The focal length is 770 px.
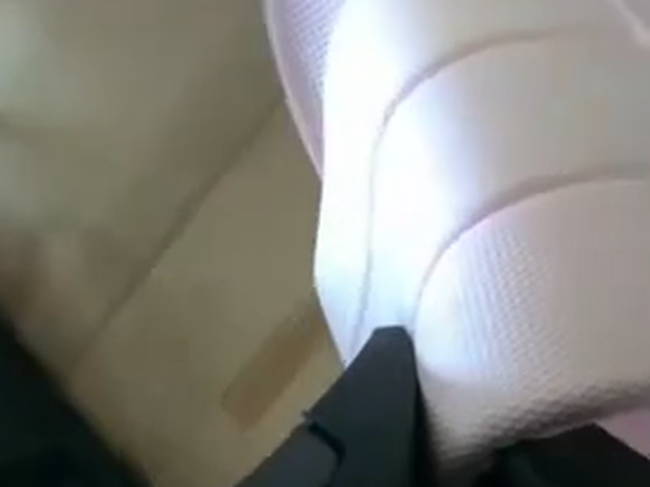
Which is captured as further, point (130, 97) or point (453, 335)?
point (130, 97)

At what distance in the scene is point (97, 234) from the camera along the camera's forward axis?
29.8 centimetres

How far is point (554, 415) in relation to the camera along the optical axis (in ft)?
0.247

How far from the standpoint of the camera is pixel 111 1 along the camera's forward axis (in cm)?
29.8

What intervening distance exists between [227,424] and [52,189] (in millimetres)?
116

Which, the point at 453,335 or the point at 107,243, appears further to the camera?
the point at 107,243

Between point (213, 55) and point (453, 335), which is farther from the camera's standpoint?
point (213, 55)

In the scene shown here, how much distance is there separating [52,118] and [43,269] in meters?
0.060

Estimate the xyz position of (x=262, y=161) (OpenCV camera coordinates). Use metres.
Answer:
(-0.022, -0.030, 0.277)

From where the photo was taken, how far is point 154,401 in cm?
28.8

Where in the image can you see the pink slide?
(582, 222)

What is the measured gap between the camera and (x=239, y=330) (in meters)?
0.278

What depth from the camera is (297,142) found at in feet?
0.893

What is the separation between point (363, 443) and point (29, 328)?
0.869 feet

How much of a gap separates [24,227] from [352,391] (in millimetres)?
258

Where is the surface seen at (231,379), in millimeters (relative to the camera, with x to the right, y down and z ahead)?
(-33, 49, 278)

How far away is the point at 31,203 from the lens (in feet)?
1.011

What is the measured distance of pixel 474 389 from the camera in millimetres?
82
